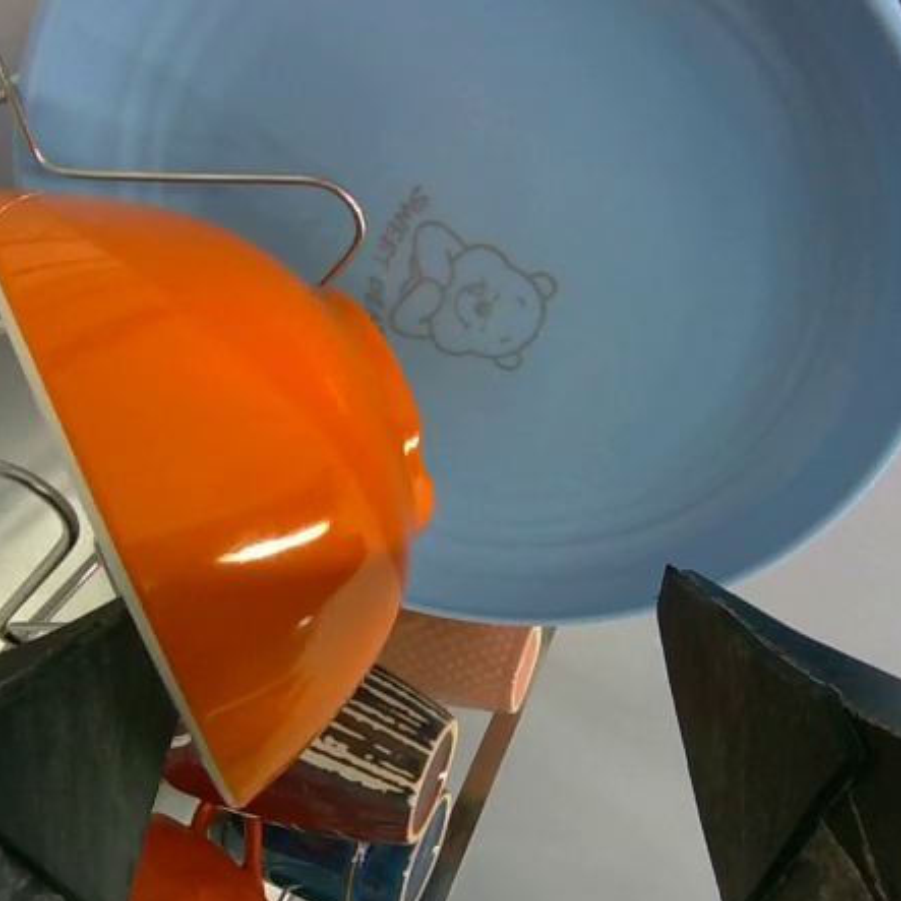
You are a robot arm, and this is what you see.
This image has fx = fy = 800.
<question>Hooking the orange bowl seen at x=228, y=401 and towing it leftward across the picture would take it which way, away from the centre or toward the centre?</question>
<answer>Away from the centre.</answer>
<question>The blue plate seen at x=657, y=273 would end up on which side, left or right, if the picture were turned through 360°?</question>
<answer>Right.</answer>
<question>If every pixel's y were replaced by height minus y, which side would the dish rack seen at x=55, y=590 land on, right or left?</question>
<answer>Left.</answer>
